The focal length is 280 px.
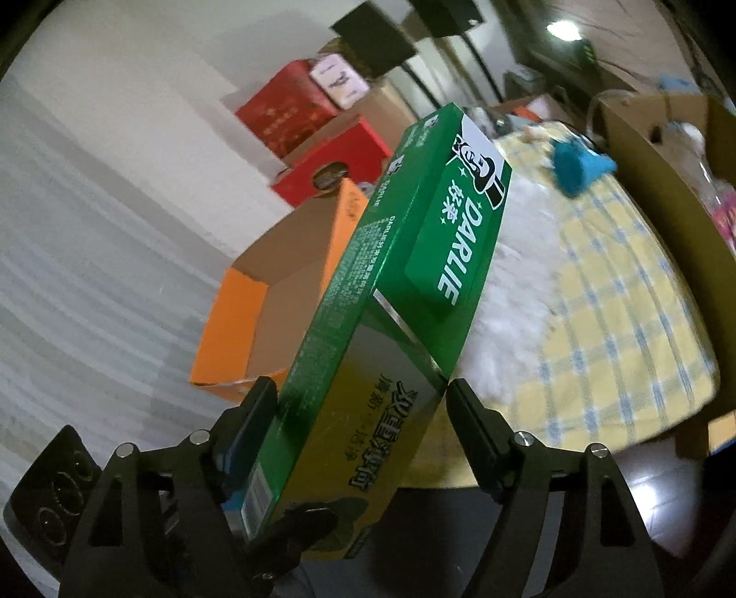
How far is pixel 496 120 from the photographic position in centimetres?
52.5

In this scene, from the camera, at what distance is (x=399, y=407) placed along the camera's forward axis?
9.9 cm

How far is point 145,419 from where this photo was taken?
413 mm

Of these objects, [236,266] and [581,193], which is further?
[236,266]

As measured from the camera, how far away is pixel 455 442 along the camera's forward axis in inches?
7.59

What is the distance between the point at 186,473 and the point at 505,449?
0.287ft

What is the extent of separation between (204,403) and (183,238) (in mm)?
362

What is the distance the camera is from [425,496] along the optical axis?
0.619ft

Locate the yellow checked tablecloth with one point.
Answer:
(635,322)

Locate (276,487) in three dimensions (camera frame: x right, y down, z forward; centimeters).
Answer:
(-3.0, 6.4, 8.3)

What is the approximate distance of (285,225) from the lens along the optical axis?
1.363 feet

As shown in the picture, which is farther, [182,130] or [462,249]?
[182,130]

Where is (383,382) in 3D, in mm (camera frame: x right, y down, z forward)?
(8, 26, 94)

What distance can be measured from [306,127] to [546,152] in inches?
23.44

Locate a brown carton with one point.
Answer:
(644,138)

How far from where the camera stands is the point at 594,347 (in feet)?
0.510

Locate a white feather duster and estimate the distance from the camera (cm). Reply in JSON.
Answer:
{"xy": [520, 258], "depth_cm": 17.3}

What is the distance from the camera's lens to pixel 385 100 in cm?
57.5

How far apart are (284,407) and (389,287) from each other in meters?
0.061

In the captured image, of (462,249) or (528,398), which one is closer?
(462,249)
